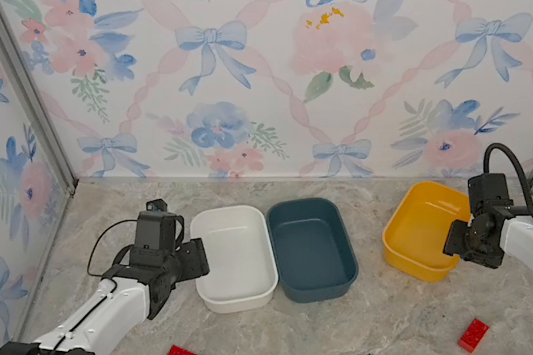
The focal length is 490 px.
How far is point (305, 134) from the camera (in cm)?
116.7
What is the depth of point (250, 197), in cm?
120.1
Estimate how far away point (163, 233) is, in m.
0.733
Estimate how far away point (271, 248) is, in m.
1.019
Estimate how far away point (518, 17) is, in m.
0.947
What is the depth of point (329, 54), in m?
1.010
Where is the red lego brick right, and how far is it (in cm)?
(472, 337), 94.3 cm
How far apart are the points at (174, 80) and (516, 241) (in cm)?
74.4
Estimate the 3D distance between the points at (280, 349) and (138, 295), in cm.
40.0
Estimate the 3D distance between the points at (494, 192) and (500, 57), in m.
0.368
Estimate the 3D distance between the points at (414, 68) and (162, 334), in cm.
76.0
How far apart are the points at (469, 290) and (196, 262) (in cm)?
58.5
